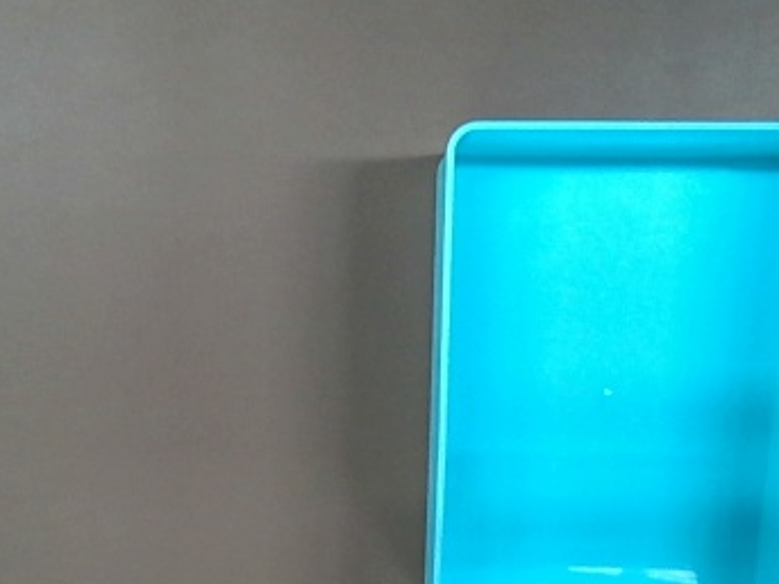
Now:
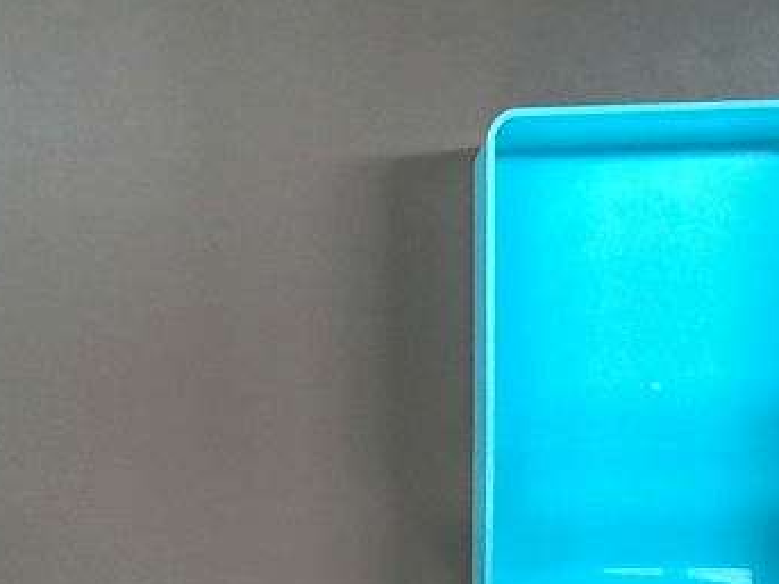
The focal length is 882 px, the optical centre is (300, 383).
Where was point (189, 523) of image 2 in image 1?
[149, 515]
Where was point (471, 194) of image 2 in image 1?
[434, 199]
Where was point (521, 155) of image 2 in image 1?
[481, 165]
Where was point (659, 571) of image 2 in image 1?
[606, 571]
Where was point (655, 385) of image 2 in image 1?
[607, 391]
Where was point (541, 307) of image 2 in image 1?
[499, 313]
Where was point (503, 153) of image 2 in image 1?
[463, 162]
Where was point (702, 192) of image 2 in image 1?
[658, 205]
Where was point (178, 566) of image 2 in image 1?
[137, 557]
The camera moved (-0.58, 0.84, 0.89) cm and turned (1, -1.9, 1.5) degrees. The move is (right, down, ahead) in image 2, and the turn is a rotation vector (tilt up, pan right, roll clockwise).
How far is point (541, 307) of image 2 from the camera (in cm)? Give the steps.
Same point in image 1: (499, 313)
Lens distortion: small
Without the rotation = (499, 313) rotated by (-1, 1.9, -1.5) degrees = (528, 322)
Parallax in y = 322 - 307 = 15 px
Pixels from centre = 322 - 383 = -61 px
Depth = (focal length × move down - pixels from centre × move ahead) / parallax = (882 × 0.84 - (-61) × 0.89) / 15 = (740.88 - (-54.29)) / 15 = 795.17 / 15 = 53.0 cm
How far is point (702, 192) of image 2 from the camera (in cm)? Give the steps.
Same point in image 1: (658, 205)
Lens distortion: small
Without the rotation = (658, 205) rotated by (-1, 1.9, -1.5) degrees = (687, 209)
Parallax in y = 209 - 192 = 17 px
Pixels from centre = 209 - 383 = -174 px
Depth = (focal length × move down - pixels from centre × move ahead) / parallax = (882 × 0.84 - (-174) × 0.89) / 17 = (740.88 - (-154.86)) / 17 = 895.74 / 17 = 52.7 cm
